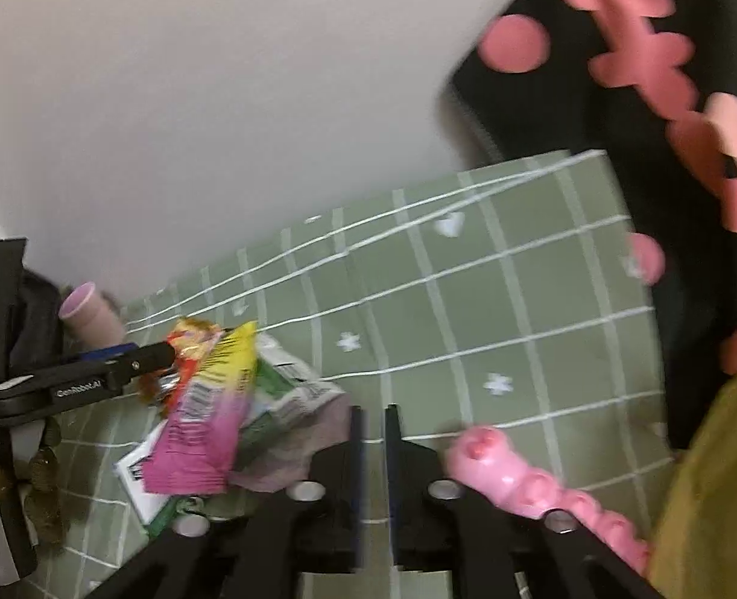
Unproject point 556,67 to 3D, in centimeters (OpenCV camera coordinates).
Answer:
(11.9, -15.1, 18.3)

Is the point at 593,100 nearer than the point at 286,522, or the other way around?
the point at 286,522

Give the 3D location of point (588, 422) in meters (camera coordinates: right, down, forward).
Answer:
(0.131, 0.071, 0.184)

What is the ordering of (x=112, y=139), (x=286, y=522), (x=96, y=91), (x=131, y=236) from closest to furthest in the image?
(x=286, y=522)
(x=96, y=91)
(x=112, y=139)
(x=131, y=236)

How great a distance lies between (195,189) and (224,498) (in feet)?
0.782

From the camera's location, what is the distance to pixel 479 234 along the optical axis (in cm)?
20.6

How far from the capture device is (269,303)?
11.64 inches

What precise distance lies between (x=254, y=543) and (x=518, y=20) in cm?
27.4

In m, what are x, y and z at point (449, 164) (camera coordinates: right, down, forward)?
(0.061, -0.104, 0.270)

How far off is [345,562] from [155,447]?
168 millimetres

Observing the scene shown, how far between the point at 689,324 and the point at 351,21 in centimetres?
29.7

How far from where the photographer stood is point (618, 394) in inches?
6.90

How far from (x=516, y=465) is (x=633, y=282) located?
0.114m

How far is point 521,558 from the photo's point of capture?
0.059 m

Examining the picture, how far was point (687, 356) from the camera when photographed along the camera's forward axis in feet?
0.584

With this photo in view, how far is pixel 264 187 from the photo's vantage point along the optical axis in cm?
28.3

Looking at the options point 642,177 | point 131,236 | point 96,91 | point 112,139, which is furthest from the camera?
point 131,236

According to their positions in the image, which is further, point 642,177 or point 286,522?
point 642,177

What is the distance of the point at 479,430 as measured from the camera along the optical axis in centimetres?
17.4

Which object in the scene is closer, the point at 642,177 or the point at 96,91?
the point at 642,177

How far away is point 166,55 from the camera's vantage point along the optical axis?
0.198 m

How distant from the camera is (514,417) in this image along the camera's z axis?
0.674 ft

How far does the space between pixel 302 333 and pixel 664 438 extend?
26.3 cm
